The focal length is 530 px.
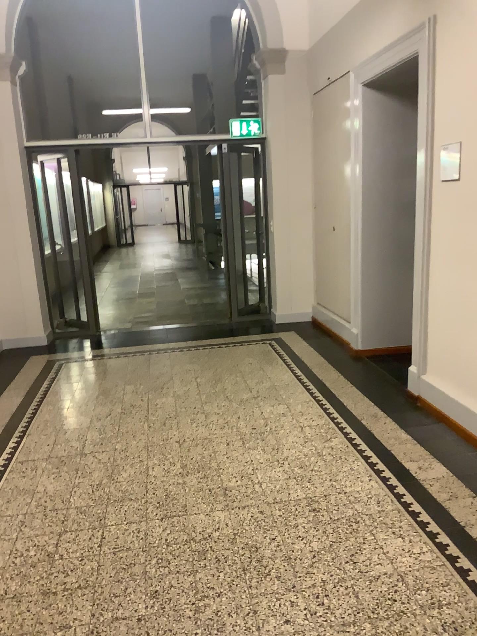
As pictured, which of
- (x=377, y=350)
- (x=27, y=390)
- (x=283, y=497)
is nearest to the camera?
(x=283, y=497)

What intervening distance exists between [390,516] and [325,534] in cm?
34

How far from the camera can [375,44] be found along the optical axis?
403 cm

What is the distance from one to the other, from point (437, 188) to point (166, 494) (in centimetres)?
240

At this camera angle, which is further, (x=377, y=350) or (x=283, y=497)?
(x=377, y=350)

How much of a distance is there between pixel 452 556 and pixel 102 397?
2.79m

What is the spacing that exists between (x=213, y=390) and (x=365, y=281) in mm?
1692

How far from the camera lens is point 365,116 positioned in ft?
14.5

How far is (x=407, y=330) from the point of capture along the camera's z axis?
16.2 feet

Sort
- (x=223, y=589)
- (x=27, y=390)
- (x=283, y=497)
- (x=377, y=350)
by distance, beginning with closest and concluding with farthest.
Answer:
(x=223, y=589), (x=283, y=497), (x=27, y=390), (x=377, y=350)

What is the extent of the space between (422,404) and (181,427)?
1652 millimetres

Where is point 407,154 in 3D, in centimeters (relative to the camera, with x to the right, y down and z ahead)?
(149, -138, 463)

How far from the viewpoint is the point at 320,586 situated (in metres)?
2.05

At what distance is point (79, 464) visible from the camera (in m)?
3.11

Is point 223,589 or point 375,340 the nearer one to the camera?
point 223,589

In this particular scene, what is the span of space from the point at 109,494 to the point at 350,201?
125 inches

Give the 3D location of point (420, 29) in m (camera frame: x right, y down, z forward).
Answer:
(1.17, -1.80, 3.38)

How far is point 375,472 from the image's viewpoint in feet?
9.35

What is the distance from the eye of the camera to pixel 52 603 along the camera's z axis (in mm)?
2041

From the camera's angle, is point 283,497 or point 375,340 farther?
point 375,340

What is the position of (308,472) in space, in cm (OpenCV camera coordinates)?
(39, 88, 290)

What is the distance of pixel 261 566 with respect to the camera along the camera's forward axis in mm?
2178

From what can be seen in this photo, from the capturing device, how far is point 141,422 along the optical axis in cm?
365
